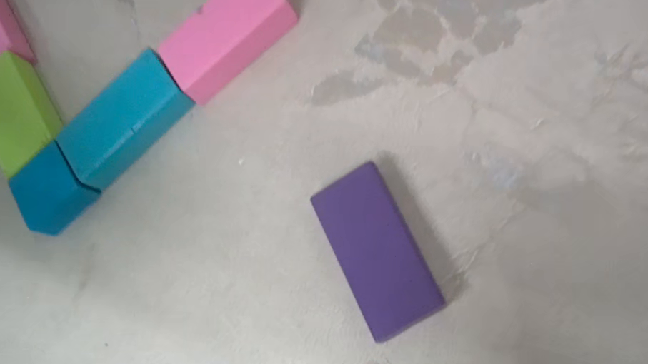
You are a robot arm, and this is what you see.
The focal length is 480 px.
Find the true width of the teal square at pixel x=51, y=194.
Best guess: 3.0 centimeters.
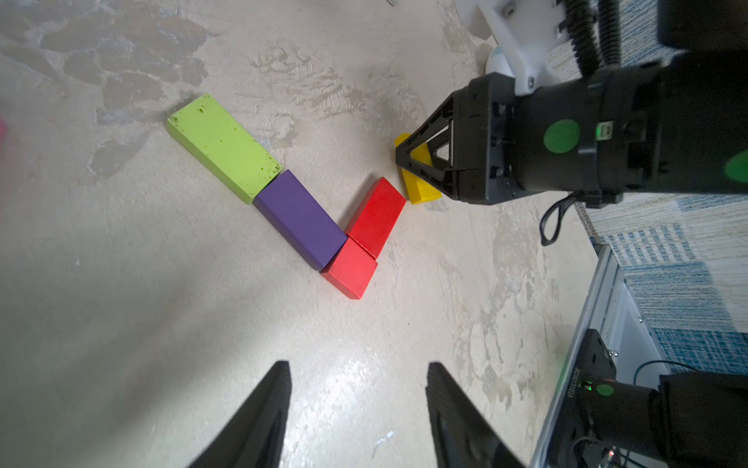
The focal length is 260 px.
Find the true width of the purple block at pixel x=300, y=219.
Best guess: 3.1 centimeters.
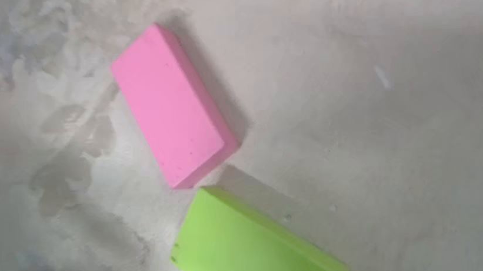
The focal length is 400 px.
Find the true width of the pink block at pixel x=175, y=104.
Best guess: 3.1 centimeters.
